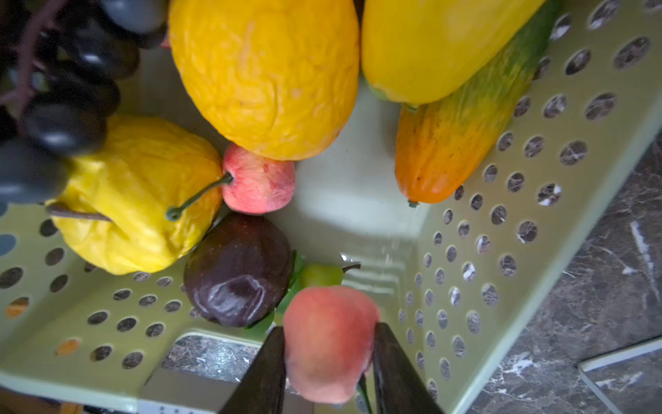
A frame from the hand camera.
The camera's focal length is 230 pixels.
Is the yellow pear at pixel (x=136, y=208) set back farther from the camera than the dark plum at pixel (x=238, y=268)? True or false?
false
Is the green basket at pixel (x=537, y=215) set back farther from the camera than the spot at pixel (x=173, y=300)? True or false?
false
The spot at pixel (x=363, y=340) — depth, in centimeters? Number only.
8.3
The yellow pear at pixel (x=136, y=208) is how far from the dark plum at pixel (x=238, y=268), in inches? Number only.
1.9
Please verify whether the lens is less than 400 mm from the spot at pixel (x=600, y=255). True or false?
true
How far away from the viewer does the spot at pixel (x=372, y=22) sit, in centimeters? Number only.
7.1
